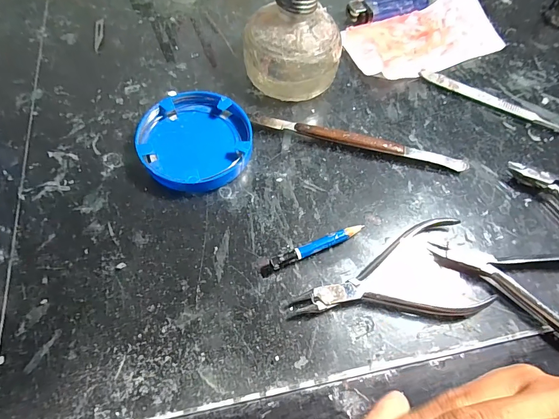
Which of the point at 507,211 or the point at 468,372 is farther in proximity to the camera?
the point at 507,211

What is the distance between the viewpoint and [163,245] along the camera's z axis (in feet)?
0.757

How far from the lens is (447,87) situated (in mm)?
294

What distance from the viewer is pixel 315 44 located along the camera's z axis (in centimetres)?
25.1

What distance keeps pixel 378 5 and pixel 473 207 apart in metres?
0.211

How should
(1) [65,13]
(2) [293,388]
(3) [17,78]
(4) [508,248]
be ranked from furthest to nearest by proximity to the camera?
(1) [65,13] → (3) [17,78] → (4) [508,248] → (2) [293,388]

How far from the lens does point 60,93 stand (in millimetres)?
282

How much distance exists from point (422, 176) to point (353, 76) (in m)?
0.109

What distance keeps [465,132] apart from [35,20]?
382 millimetres

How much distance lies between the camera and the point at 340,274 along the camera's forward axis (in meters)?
0.223

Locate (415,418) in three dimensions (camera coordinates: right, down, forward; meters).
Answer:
(0.053, 0.081, 0.134)

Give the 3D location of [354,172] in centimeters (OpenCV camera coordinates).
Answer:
(5.6, -2.7, 25.8)

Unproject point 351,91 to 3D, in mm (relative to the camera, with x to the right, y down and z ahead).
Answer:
(61, -100, 294)

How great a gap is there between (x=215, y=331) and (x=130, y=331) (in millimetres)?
49

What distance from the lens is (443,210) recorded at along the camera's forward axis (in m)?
0.246

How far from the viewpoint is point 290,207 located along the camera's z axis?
24.5cm

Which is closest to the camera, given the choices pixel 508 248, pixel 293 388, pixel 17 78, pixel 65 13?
pixel 293 388

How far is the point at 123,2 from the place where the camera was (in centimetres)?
33.2

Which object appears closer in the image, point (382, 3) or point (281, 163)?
point (281, 163)

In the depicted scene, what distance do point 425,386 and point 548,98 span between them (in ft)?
0.874

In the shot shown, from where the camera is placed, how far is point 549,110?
0.290 meters

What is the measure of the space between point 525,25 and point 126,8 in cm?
38.4

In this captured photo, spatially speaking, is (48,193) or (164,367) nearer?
(164,367)
